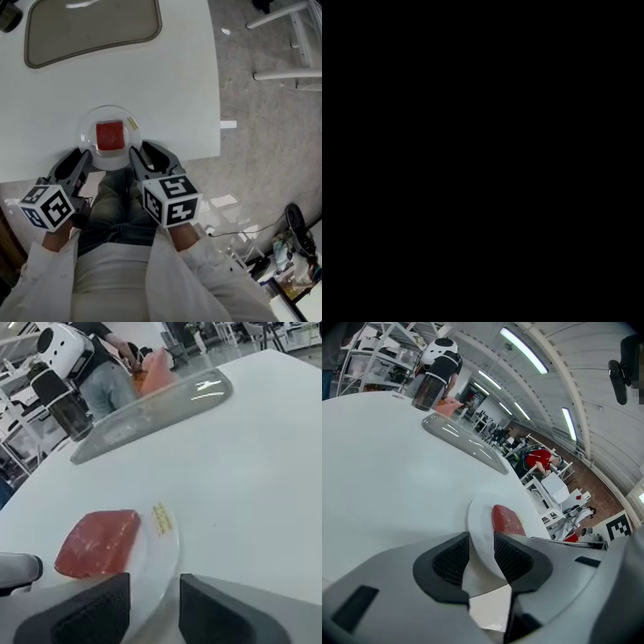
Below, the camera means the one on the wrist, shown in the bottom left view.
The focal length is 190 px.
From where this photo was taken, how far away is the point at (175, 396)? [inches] 15.6 inches
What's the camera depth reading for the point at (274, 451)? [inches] 6.2 inches
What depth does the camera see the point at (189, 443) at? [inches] 9.2 inches
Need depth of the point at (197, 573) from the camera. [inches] 4.5 inches
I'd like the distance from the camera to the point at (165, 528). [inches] 5.9 inches
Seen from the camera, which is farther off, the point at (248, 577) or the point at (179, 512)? the point at (179, 512)
